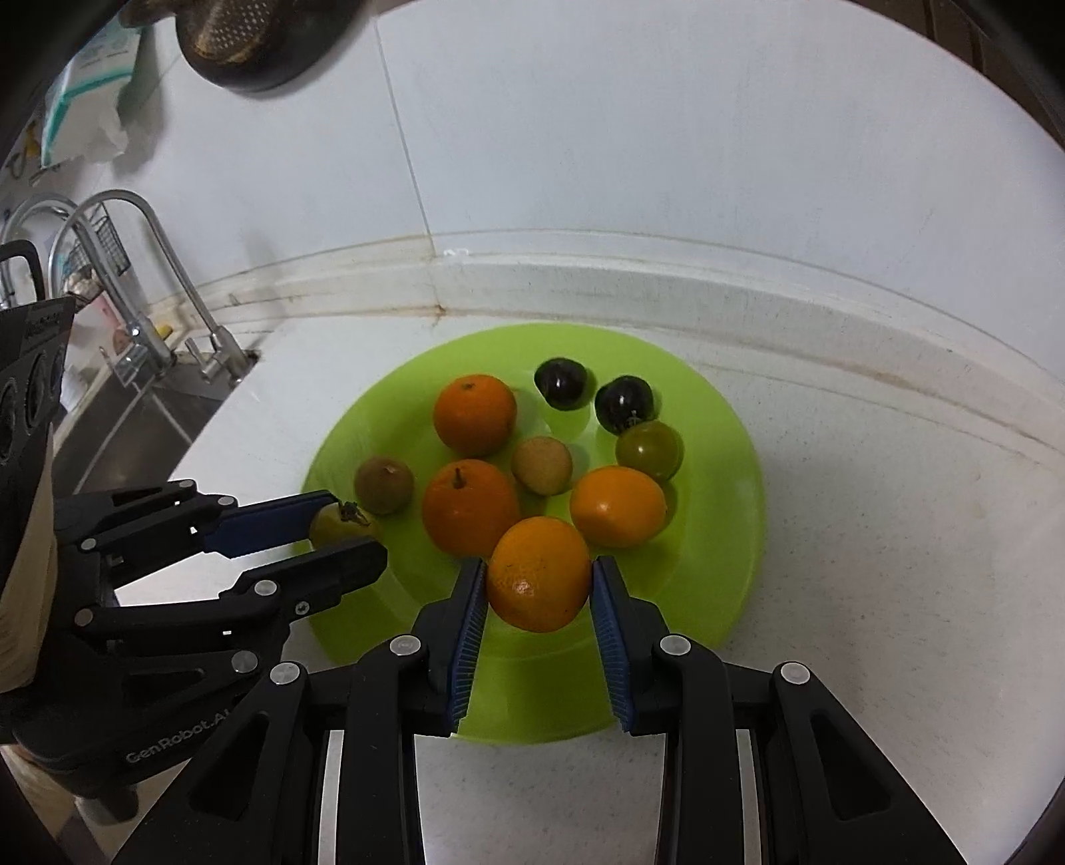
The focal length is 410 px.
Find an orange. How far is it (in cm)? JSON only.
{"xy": [538, 573], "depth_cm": 10.7}
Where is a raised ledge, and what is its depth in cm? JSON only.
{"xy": [600, 267], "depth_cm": 24.0}
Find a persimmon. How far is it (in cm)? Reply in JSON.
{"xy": [337, 524], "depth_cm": 13.8}
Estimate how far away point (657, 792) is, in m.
0.11
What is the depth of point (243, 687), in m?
0.06
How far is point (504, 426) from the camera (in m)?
0.19
